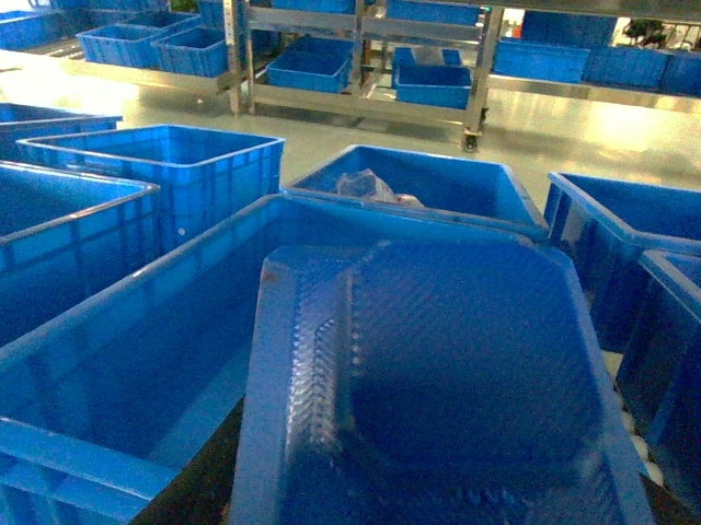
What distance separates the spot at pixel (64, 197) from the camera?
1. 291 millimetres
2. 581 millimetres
2. 581 millimetres

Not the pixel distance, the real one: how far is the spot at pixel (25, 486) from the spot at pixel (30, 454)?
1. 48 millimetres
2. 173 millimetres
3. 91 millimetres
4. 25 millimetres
4. 25 millimetres

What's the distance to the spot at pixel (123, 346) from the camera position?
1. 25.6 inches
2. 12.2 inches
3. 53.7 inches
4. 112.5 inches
2. 12.2 inches

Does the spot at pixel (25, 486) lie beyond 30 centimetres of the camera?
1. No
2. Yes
1. No

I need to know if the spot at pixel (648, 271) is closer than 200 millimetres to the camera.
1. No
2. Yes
1. No

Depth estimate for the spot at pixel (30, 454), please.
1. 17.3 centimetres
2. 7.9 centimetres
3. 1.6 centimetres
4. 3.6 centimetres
1. 17.3 centimetres

